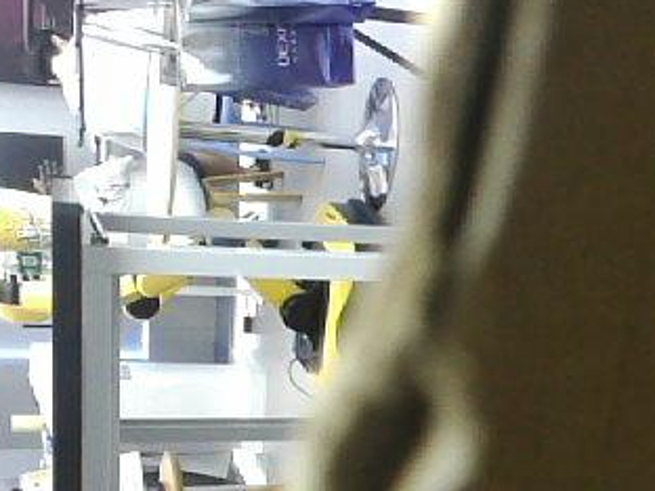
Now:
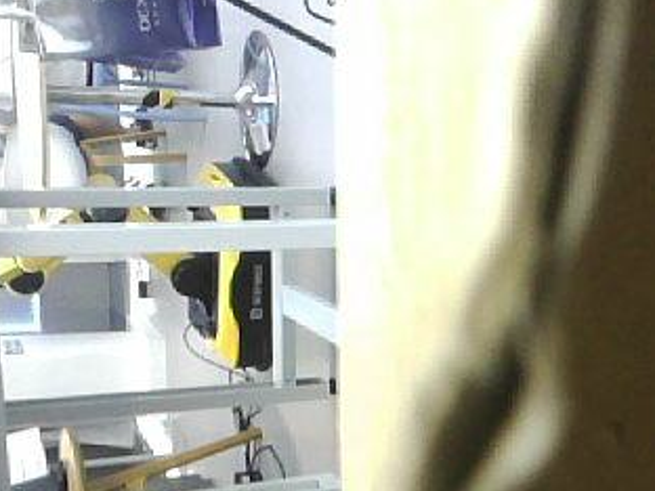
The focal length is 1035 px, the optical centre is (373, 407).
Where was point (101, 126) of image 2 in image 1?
[222, 165]
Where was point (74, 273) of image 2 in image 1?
[185, 305]
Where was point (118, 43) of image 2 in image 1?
[255, 76]
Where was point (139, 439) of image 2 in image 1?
[233, 470]
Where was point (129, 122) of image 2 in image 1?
[248, 162]
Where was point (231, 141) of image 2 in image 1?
[349, 183]
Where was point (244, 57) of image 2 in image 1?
[367, 104]
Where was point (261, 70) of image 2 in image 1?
[383, 116]
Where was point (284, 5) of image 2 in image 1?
[413, 49]
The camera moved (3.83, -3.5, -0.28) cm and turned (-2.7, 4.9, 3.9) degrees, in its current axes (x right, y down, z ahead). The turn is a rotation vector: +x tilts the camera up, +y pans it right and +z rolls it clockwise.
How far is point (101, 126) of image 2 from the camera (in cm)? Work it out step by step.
Same point in image 1: (222, 165)
Lens distortion: small
Corrected for the turn = (222, 165) rotated by (2.7, -4.9, -3.9) degrees = (109, 123)
Parallax in x = 109 − 101 = 8 px, too small to triangulate
Depth by eye ≈ 520.0 cm
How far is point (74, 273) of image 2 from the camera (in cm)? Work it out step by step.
Same point in image 1: (185, 305)
Lens distortion: small
Corrected for the turn = (185, 305) rotated by (2.7, -4.9, -3.9) degrees = (82, 269)
Parallax in x = 82 − 74 = 8 px, too small to triangulate
Depth by eye ≈ 621.2 cm
